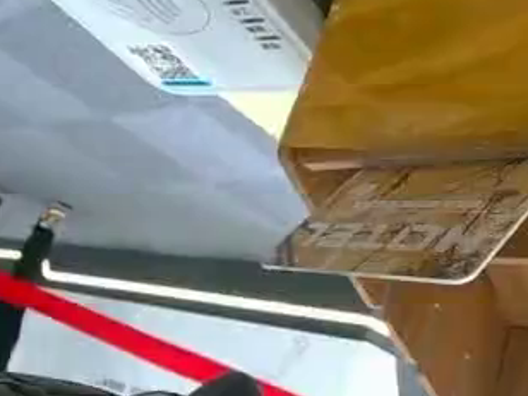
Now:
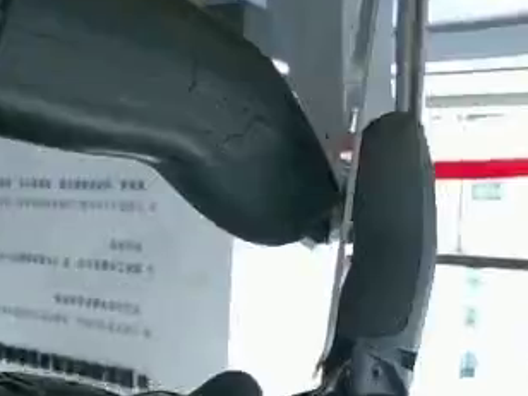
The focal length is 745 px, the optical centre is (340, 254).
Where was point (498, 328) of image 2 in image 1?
out of view
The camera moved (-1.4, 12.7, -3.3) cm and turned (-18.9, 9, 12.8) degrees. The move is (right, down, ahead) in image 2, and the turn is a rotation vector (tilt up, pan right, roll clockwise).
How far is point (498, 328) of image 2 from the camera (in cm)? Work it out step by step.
Match in image 1: out of view, so can't triangulate
Estimated depth: about 383.4 cm
